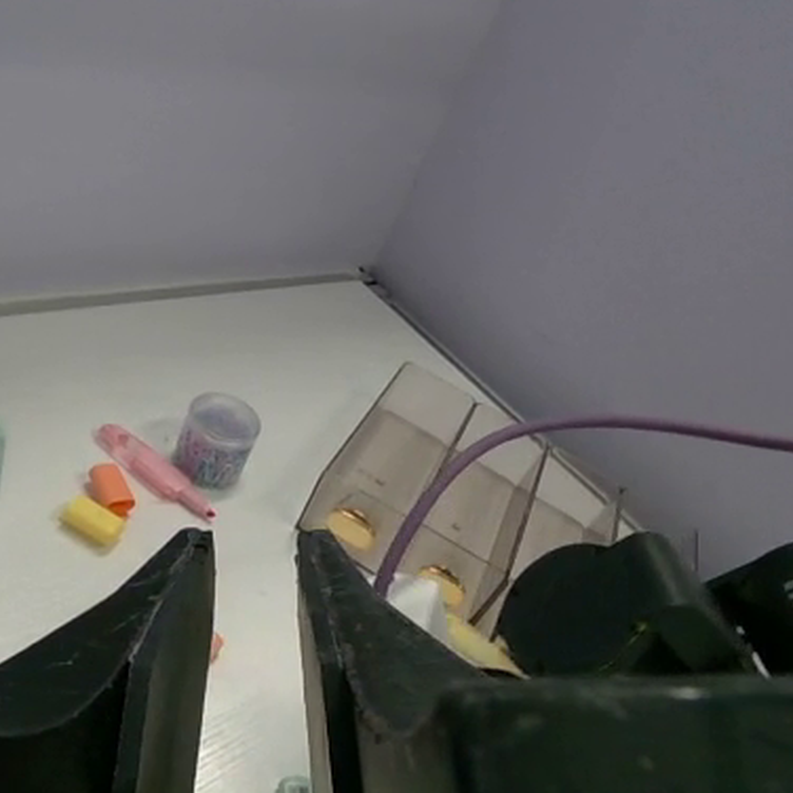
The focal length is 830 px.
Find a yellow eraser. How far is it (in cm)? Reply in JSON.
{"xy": [83, 515], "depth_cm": 56.9}
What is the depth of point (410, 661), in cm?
8.5
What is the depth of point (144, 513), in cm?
61.2
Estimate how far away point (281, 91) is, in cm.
79.3
